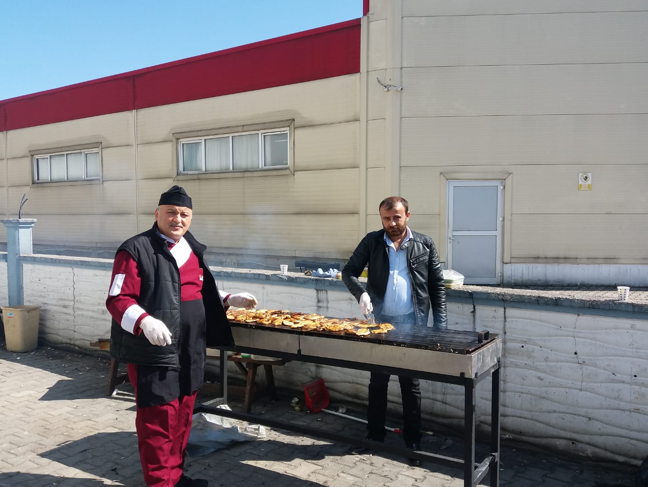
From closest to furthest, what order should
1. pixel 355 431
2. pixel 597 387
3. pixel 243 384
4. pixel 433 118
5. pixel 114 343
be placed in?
pixel 114 343, pixel 597 387, pixel 355 431, pixel 243 384, pixel 433 118

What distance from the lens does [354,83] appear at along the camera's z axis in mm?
11381

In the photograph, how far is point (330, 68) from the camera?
11.7 m

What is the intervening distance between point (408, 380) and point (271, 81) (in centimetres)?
942

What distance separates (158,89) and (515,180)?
9.16 metres

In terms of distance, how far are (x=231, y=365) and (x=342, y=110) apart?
678cm

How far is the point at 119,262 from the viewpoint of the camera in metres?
3.53

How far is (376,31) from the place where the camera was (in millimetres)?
11251

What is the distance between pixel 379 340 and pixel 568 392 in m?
1.93

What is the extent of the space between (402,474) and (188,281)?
7.46 feet

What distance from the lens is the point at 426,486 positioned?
4.05m

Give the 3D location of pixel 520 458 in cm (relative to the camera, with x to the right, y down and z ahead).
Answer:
(166, 181, 450)

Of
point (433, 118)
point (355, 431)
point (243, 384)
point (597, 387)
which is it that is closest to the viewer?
point (597, 387)

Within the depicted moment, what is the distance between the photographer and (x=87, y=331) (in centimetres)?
789

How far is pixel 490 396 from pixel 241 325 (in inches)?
92.3

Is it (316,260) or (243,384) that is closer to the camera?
(243,384)

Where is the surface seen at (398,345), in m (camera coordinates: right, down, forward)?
(0.49, 0.67, 3.54)

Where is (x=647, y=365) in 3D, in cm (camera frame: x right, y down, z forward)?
(247, 94, 410)

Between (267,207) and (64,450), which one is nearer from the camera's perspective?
(64,450)

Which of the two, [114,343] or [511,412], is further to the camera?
[511,412]

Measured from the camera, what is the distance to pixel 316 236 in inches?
476

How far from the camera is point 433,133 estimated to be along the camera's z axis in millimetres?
11041

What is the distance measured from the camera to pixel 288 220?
489 inches
